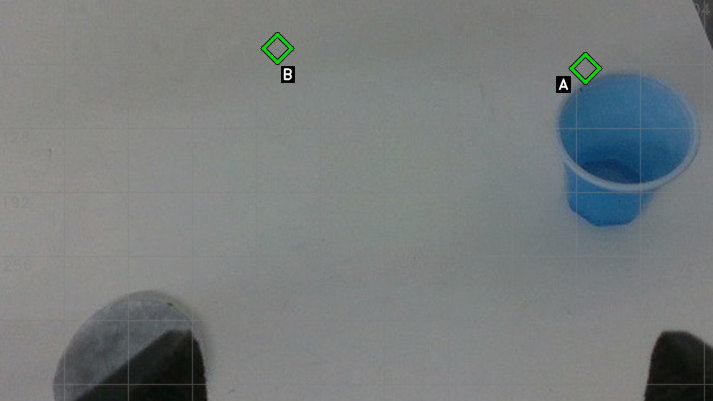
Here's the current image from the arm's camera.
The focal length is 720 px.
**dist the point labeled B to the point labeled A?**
I get 21.5 centimeters.

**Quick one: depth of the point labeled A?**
The depth is 47.7 centimeters.

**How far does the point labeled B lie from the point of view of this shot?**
Roughly 52.4 centimeters.

